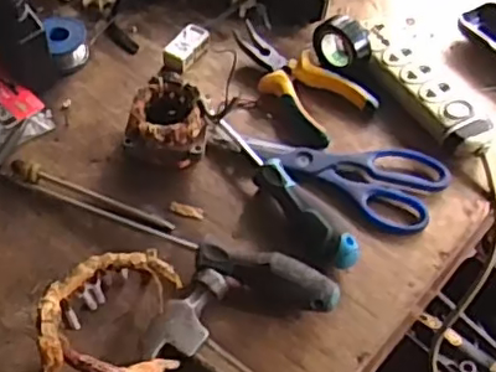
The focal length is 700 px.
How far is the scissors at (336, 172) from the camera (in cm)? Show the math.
Edge pixels: (259, 158), (451, 174)
Physical size across the view ≈ 17.3 cm
Apparent size = √((451 - 259)² + (174 - 158)²) = 193 px
Distance = focal length × physical size / apparent size = 700 × 17.3 / 193 = 62.7 cm
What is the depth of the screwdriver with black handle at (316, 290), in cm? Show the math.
Edge pixels: (31, 175), (336, 303)
Physical size across the view ≈ 27.2 cm
Apparent size = √((336 - 31)² + (303 - 175)²) = 331 px
Distance = focal length × physical size / apparent size = 700 × 27.2 / 331 = 57.5 cm
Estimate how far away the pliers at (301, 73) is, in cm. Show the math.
Edge pixels: (244, 20), (379, 105)
Physical size across the view ≈ 15.5 cm
Apparent size = √((379 - 244)² + (105 - 20)²) = 160 px
Distance = focal length × physical size / apparent size = 700 × 15.5 / 160 = 67.8 cm
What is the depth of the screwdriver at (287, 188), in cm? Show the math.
Edge pixels: (218, 125), (353, 265)
Physical size across the view ≈ 16.6 cm
Apparent size = √((353 - 218)² + (265 - 125)²) = 194 px
Distance = focal length × physical size / apparent size = 700 × 16.6 / 194 = 59.9 cm
